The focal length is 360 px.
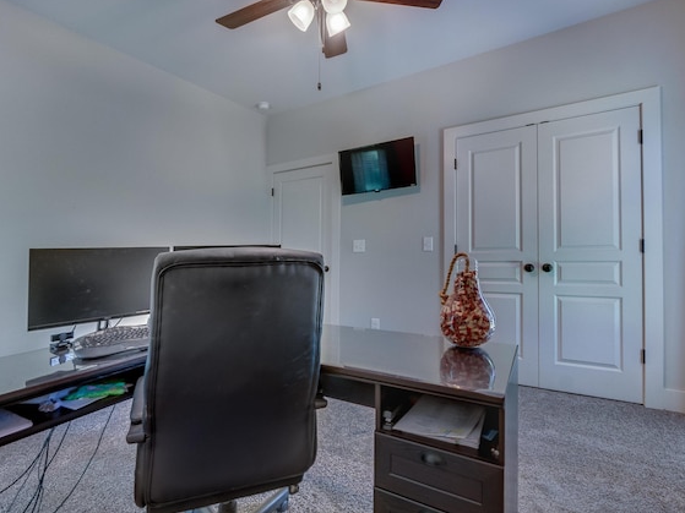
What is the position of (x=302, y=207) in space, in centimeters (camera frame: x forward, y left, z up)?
(392, 45, 54)

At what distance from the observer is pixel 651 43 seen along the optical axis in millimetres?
2402

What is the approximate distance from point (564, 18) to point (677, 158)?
120 centimetres

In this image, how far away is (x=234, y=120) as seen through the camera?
373 centimetres

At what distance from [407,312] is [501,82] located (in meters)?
2.06

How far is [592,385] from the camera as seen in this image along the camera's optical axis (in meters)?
2.55

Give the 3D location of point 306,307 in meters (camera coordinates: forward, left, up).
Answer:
(1.01, 0.10, -0.15)

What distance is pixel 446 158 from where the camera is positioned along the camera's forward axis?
121 inches

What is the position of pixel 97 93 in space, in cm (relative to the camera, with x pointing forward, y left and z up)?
(260, 184, 122)

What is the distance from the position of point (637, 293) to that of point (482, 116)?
5.56ft

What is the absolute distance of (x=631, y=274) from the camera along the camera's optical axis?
2.43 metres

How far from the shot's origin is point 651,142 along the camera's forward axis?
2.38 m

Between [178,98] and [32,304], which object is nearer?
[32,304]

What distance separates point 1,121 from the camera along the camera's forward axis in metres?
2.13

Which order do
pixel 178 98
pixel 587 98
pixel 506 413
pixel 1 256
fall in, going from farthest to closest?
pixel 178 98
pixel 587 98
pixel 1 256
pixel 506 413

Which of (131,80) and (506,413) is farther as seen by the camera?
(131,80)

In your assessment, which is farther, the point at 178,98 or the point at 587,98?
the point at 178,98

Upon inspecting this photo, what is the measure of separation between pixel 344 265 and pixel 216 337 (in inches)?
109

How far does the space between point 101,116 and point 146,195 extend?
64 centimetres

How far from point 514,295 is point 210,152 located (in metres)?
3.02

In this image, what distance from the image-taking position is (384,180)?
3.29 m

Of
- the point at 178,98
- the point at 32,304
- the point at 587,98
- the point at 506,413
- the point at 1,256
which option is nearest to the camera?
the point at 506,413

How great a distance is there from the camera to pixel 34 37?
2278 mm
